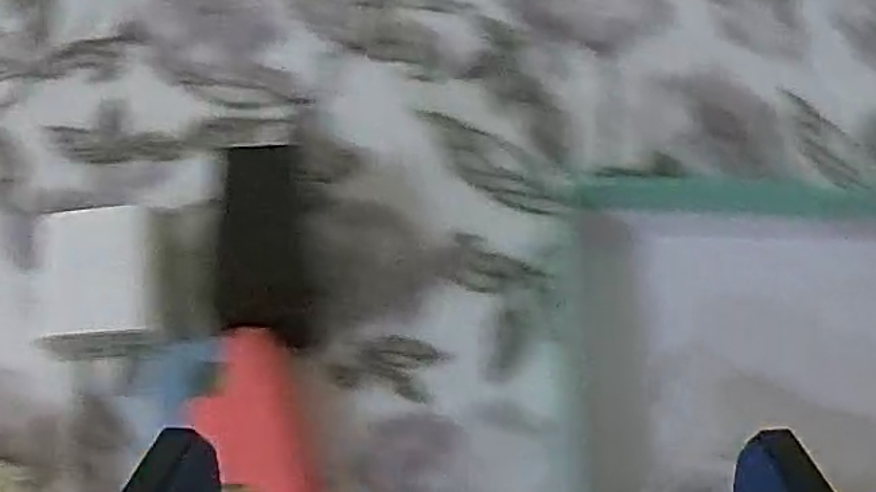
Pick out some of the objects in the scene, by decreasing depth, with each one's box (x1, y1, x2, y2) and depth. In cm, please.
white cube: [36, 206, 163, 355]; 22.2 cm
blue object: [147, 336, 222, 427]; 22.1 cm

